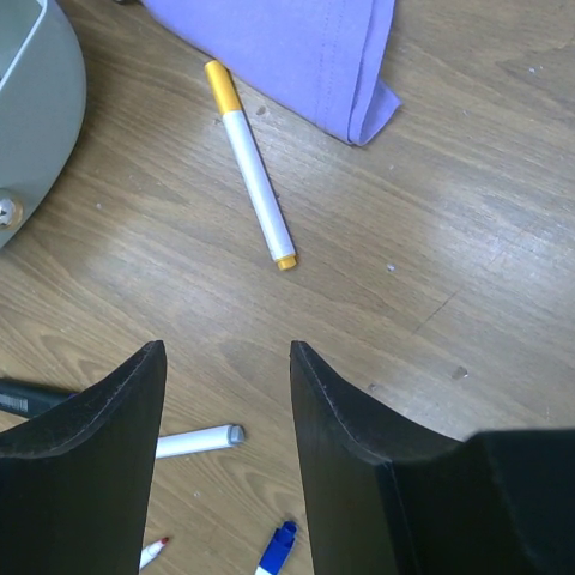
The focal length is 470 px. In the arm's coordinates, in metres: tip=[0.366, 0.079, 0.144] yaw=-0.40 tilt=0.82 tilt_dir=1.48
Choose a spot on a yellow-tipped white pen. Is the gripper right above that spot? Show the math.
Yellow-tipped white pen: at (230, 107)
Spot straight below the gripper: (306, 302)
Gap right in the image ≈ -0.040 m
Gap up in the image ≈ 0.109 m
Image right, in the arm's axes = (cos(yaw), sin(yaw)) = (cos(-0.40), sin(-0.40)) = (0.921, -0.389)
Image up, in the arm's axes = (-sin(yaw), cos(yaw)) = (0.389, 0.921)
Move = gap right × image right + gap up × image up = -0.040 × (0.921, -0.389) + 0.109 × (0.389, 0.921) = (0.006, 0.116) m
Goal = tip + move = (0.366, 0.079) + (0.006, 0.116) = (0.372, 0.195) m
Distance to move = √(0.006² + 0.116²) = 0.116 m
Lined up (within 0.02 m)? 0.116 ≥ 0.02, so no
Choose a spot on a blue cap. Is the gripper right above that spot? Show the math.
Blue cap: at (274, 556)
Spot straight below the gripper: (306, 302)
Gap right in the image ≈ -0.018 m
Gap up in the image ≈ -0.157 m
Image right, in the arm's axes = (cos(yaw), sin(yaw)) = (cos(-0.40), sin(-0.40)) = (0.921, -0.389)
Image up, in the arm's axes = (-sin(yaw), cos(yaw)) = (0.389, 0.921)
Move = gap right × image right + gap up × image up = -0.018 × (0.921, -0.389) + (-0.157) × (0.389, 0.921) = (-0.078, -0.138) m
Goal = tip + move = (0.366, 0.079) + (-0.078, -0.138) = (0.288, -0.059) m
Distance to move = √((-0.078)² + (-0.138)²) = 0.159 m
Lined up (within 0.02 m)? 0.159 ≥ 0.02, so no
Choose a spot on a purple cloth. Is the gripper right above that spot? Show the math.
Purple cloth: at (312, 54)
Spot straight below the gripper: (306, 302)
Gap right in the image ≈ 0.008 m
Gap up in the image ≈ 0.128 m
Image right, in the arm's axes = (cos(yaw), sin(yaw)) = (cos(-0.40), sin(-0.40)) = (0.921, -0.389)
Image up, in the arm's axes = (-sin(yaw), cos(yaw)) = (0.389, 0.921)
Move = gap right × image right + gap up × image up = 0.008 × (0.921, -0.389) + 0.128 × (0.389, 0.921) = (0.057, 0.115) m
Goal = tip + move = (0.366, 0.079) + (0.057, 0.115) = (0.423, 0.194) m
Distance to move = √(0.057² + 0.115²) = 0.128 m
Lined up (within 0.02 m)? 0.128 ≥ 0.02, so no
